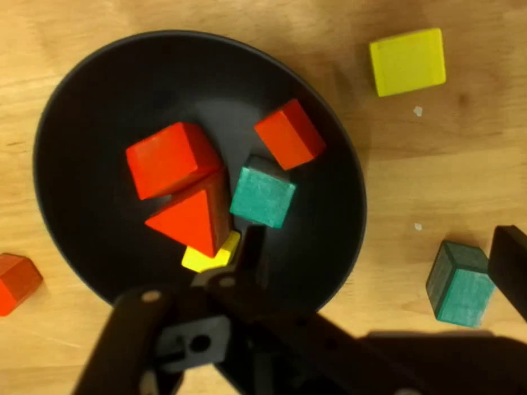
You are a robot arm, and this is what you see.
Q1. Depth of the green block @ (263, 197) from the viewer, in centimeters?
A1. It's 24.7 cm away.

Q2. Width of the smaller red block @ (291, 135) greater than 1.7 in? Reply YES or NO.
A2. NO

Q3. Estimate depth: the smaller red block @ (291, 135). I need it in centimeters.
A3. About 22.6 cm.

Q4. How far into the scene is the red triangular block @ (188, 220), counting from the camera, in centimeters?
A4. Around 24.3 cm.

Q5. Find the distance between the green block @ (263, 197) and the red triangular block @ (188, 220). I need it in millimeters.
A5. roughly 46 mm

